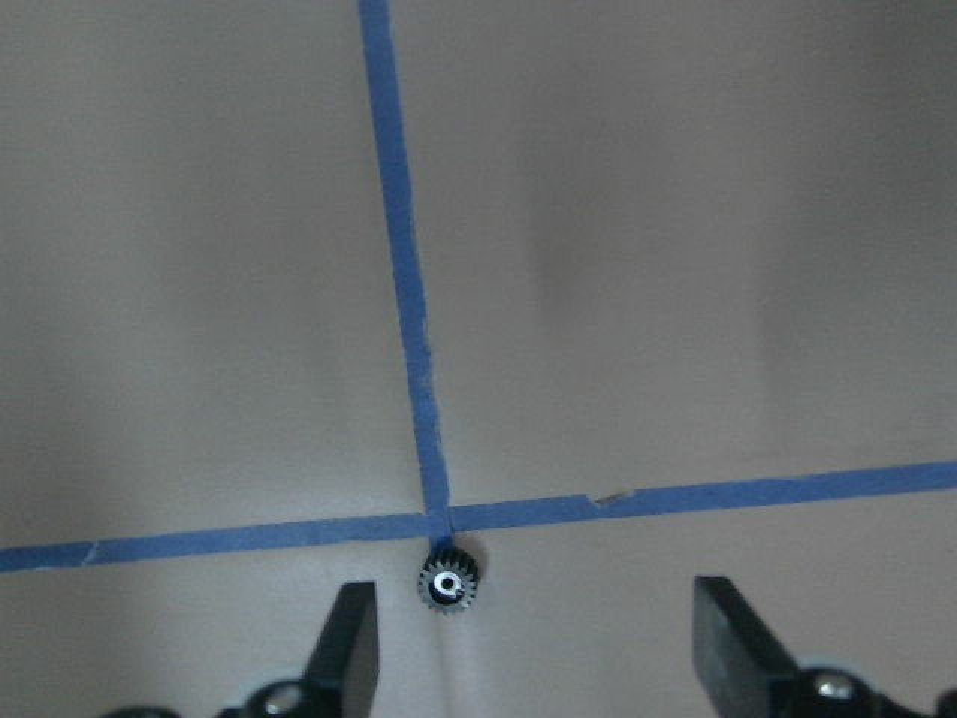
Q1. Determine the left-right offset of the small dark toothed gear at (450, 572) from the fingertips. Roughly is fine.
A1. 2 centimeters left

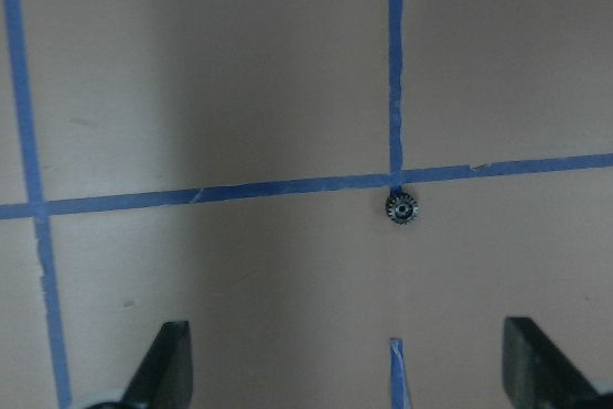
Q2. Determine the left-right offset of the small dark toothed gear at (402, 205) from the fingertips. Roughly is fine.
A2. 6 centimeters right

